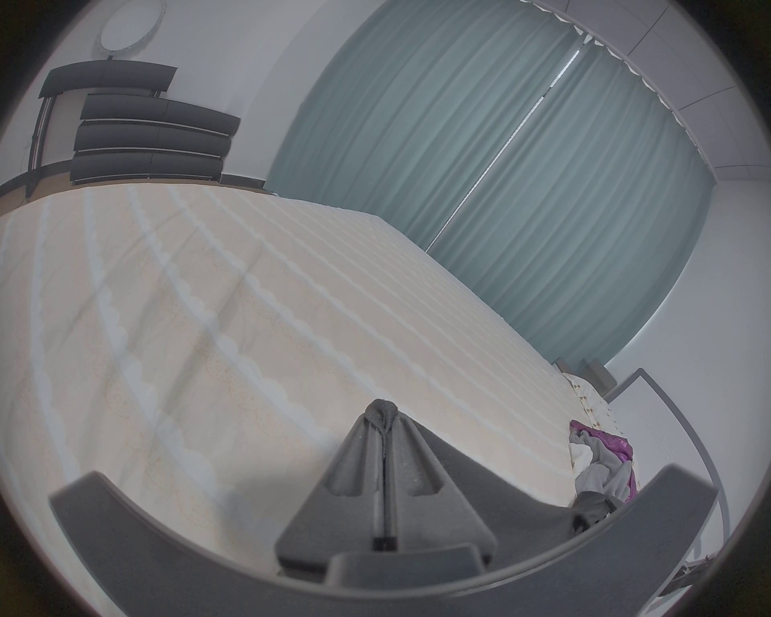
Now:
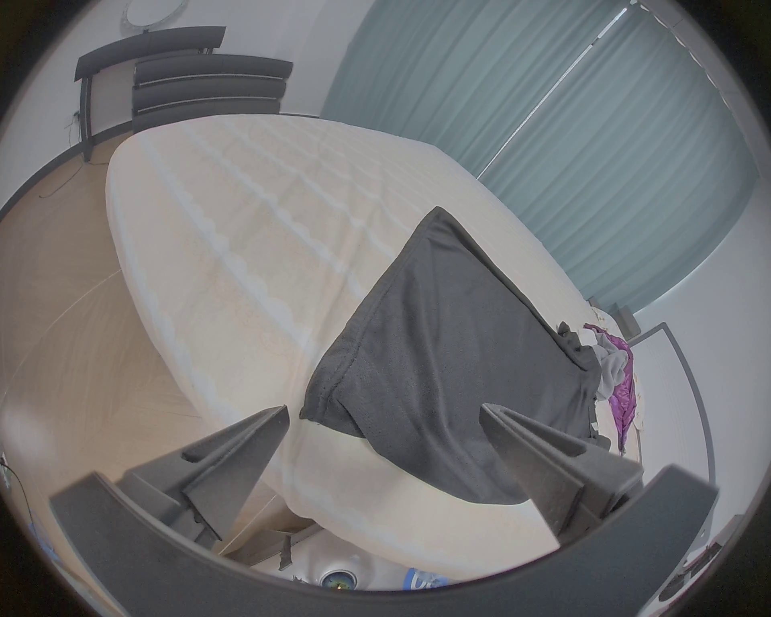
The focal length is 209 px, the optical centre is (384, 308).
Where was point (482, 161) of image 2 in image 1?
[432, 229]
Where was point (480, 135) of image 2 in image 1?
[430, 201]
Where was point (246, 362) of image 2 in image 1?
out of view
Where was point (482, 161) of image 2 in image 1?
[433, 229]
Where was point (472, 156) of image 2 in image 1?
[422, 224]
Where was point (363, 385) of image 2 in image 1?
out of view
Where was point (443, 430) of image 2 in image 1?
out of view
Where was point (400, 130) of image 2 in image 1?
[346, 198]
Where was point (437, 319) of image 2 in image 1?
out of view
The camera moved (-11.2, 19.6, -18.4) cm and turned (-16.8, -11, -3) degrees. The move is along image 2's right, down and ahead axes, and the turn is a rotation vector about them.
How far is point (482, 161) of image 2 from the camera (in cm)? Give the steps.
Match in image 1: (433, 229)
Lens distortion: too large to triangulate
Depth by eye ≈ 123.1 cm
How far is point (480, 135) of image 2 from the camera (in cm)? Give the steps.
Match in image 1: (430, 201)
Lens distortion: too large to triangulate
Depth by eye ≈ 113.0 cm
